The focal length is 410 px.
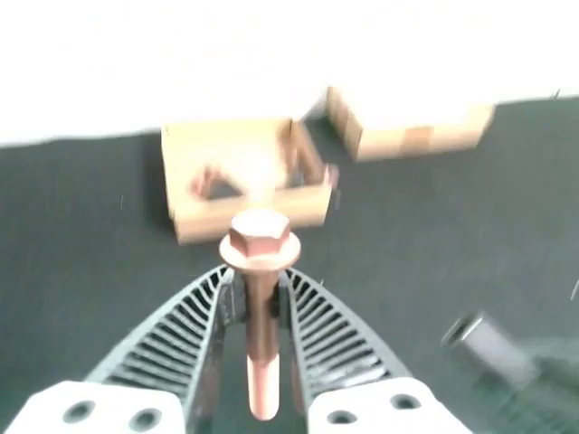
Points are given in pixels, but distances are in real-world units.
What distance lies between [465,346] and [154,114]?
1.448 ft

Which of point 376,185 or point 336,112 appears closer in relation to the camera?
point 376,185

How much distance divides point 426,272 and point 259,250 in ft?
1.039

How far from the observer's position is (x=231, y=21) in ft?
1.471

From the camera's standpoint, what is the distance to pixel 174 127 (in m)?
0.462

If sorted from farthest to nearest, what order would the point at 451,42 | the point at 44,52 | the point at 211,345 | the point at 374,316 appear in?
1. the point at 451,42
2. the point at 44,52
3. the point at 374,316
4. the point at 211,345

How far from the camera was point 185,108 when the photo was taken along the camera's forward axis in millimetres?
506

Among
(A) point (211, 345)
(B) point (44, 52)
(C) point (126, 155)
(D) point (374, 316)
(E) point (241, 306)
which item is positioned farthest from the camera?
(C) point (126, 155)

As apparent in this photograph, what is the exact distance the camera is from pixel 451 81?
0.596 meters

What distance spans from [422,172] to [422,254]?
0.122 meters

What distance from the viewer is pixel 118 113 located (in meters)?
0.483

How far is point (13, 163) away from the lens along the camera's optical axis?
481 mm

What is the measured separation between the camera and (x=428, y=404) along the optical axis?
0.244ft

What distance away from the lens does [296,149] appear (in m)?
0.498

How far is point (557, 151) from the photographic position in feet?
1.696

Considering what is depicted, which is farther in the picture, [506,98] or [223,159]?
[506,98]

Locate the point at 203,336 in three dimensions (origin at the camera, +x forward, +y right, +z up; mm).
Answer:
(97, -21, -29)

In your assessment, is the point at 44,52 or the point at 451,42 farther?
the point at 451,42

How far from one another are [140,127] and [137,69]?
7.6 centimetres

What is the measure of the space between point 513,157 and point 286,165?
28.2 centimetres

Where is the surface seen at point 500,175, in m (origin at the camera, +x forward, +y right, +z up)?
(0.485, 0.248, 0.048)

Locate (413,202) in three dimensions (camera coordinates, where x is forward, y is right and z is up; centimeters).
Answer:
(45.3, 13.7, 1.5)

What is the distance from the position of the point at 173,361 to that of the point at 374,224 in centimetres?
36.2
